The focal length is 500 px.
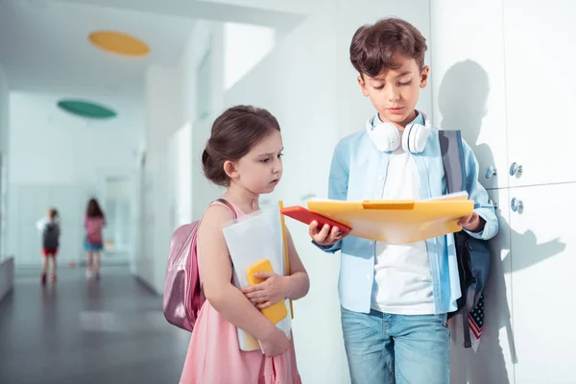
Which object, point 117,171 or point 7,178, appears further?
point 117,171

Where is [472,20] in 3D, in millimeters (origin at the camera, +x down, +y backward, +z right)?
(-584, -1698, 630)

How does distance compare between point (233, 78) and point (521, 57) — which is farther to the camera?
point (233, 78)

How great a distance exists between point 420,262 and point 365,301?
197mm

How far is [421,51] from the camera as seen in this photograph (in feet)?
4.74

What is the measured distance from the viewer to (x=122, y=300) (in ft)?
20.7

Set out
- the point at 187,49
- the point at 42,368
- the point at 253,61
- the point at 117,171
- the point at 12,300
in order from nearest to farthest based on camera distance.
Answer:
the point at 42,368
the point at 253,61
the point at 12,300
the point at 187,49
the point at 117,171

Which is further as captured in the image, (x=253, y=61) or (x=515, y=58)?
(x=253, y=61)

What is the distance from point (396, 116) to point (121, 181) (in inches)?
495

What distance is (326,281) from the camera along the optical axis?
8.20 feet

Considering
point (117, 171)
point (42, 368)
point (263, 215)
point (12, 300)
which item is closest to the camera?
point (263, 215)

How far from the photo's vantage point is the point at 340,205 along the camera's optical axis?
115cm

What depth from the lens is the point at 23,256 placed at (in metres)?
11.6

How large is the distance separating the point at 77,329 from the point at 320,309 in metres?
2.97

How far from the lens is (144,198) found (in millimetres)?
8875

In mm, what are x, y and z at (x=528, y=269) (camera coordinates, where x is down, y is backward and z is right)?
(223, -1440, 695)

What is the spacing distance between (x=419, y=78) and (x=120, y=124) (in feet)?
40.1

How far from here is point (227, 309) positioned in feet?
3.94

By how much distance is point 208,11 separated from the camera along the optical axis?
3.36 m

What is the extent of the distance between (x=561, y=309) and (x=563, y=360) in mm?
133

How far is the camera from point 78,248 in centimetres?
1203

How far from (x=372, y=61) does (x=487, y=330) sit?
3.13 feet

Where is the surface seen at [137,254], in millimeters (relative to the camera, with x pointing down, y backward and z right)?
(1202, -9523, -2871)
